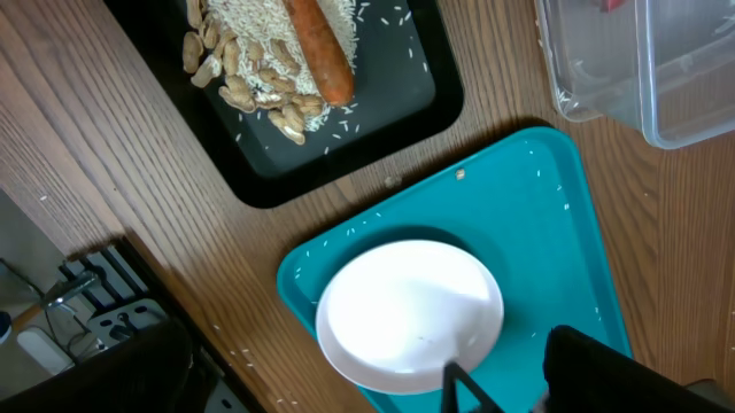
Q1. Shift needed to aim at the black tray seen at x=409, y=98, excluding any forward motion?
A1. right: 3.3 cm, then up: 2.0 cm

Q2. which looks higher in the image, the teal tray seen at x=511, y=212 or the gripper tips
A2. the teal tray seen at x=511, y=212

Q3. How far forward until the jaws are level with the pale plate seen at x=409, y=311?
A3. approx. 23.6 cm

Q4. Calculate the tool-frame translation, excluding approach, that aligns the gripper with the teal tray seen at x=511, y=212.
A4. right: 13.8 cm, then down: 9.0 cm

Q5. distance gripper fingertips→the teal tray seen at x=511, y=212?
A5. approx. 30.0 cm

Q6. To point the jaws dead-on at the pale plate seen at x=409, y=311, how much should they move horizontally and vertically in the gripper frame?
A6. right: 4.4 cm, then down: 20.1 cm

